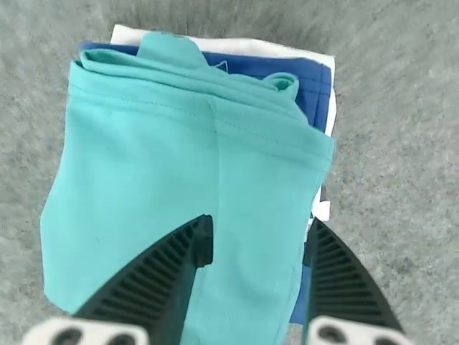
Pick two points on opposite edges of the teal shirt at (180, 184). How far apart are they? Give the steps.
Real span ≈ 16.8 cm
Edges: (61, 161), (328, 213)
Span in the image = √((328 - 61)² + (213 - 161)²) = 272 px
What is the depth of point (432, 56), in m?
0.227
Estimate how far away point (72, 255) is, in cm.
17.4
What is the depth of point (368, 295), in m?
0.087
